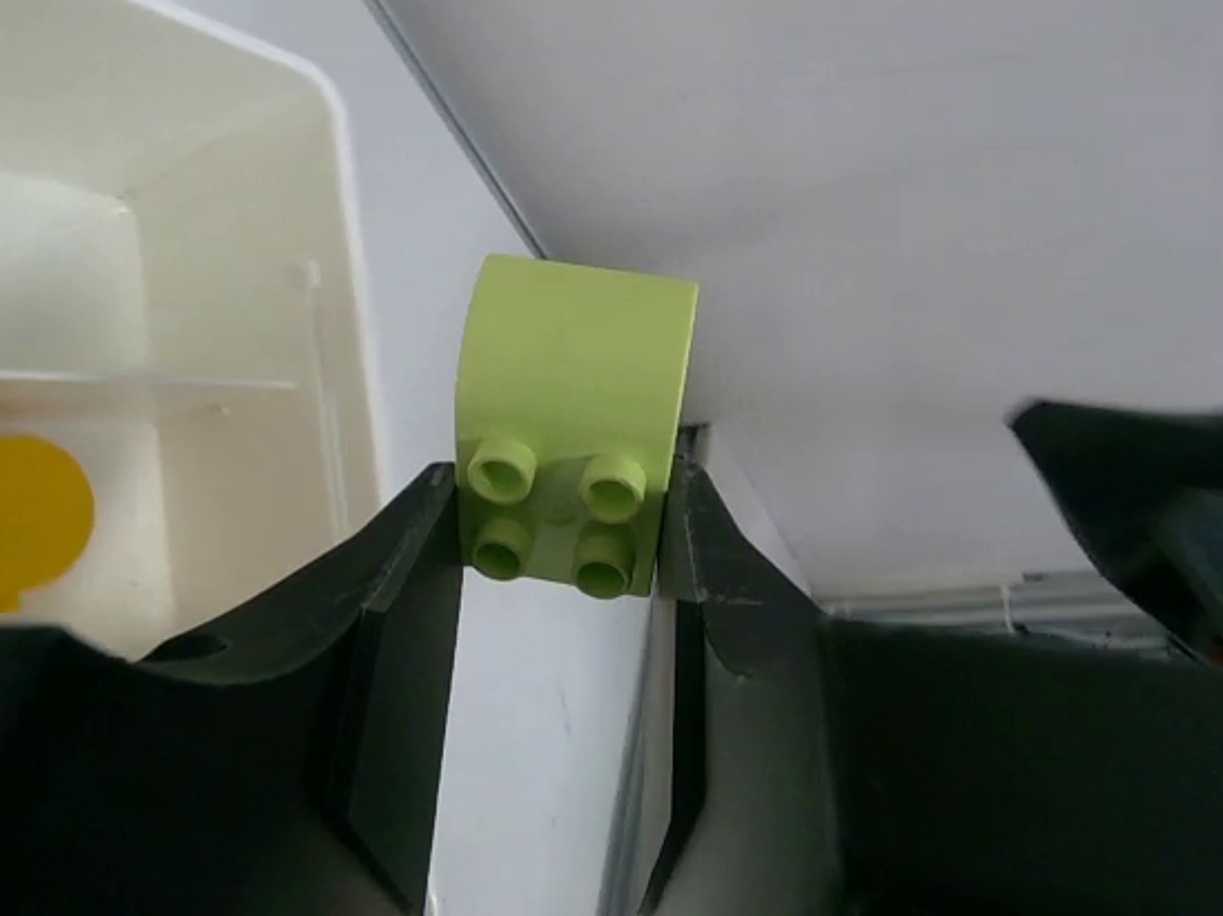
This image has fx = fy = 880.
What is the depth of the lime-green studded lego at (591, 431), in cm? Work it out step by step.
True span ≈ 3.2 cm
Endpoints: (456, 411), (674, 444)
Span in the image = √((674 − 456)² + (444 − 411)²) = 220 px
Depth = focal length × true span ÷ span in the image = 880 × 3.2 ÷ 220 = 12.8 cm
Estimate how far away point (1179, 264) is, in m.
0.528
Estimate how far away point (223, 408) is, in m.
0.269
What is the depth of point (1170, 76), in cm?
45.0
